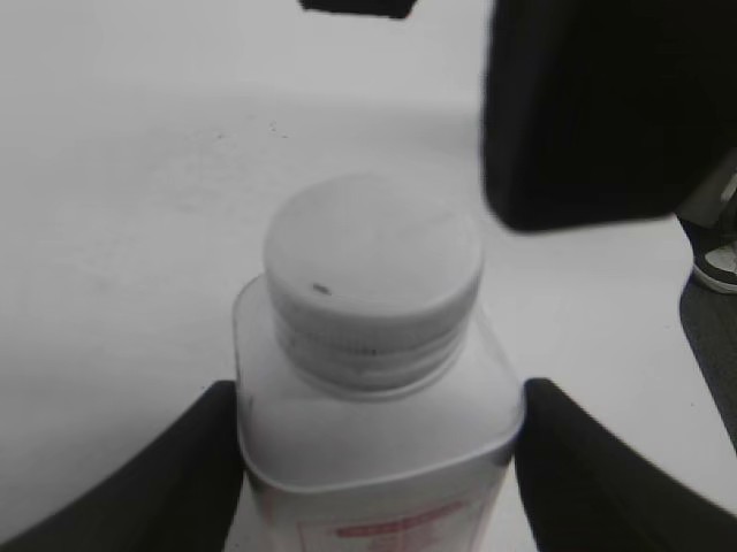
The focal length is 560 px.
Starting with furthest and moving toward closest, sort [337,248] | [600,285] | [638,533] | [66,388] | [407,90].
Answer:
[407,90] > [600,285] > [66,388] > [337,248] > [638,533]

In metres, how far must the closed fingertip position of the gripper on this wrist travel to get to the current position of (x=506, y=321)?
0.137

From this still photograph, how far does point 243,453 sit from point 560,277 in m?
0.196

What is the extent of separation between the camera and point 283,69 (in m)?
0.408

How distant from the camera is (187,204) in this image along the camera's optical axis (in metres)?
0.297

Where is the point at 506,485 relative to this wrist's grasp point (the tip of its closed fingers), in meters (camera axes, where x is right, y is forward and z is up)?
(0.044, 0.073, -0.042)

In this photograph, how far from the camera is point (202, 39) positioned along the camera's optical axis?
0.441 m

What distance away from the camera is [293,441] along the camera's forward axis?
0.100 metres

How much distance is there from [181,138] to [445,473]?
0.291 meters

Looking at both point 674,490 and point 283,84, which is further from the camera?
point 283,84

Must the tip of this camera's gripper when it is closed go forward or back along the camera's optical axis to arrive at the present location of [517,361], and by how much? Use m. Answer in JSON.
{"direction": "forward", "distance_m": 0.110}

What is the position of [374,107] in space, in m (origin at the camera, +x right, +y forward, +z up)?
(0.004, 0.373, 0.099)

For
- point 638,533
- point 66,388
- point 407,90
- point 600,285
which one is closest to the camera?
point 638,533

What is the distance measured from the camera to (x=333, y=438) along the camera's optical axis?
0.099m

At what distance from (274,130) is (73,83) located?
151 millimetres

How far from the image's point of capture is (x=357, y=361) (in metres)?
0.095

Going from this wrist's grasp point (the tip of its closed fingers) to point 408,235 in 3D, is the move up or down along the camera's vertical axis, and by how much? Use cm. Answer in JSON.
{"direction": "up", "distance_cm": 3.9}

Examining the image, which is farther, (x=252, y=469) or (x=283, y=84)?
(x=283, y=84)

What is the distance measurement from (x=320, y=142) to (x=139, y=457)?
272mm

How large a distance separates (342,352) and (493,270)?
183mm

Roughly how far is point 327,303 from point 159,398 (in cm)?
15.0

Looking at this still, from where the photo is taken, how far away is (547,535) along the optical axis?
0.338 feet

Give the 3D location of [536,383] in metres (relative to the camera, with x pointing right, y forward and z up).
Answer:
(0.034, 0.115, -0.026)

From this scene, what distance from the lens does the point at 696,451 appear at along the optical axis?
20.3 centimetres

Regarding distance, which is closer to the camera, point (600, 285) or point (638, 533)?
point (638, 533)

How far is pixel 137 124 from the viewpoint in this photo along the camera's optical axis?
35.1 centimetres

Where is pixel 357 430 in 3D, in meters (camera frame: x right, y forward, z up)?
(-0.002, 0.099, -0.030)
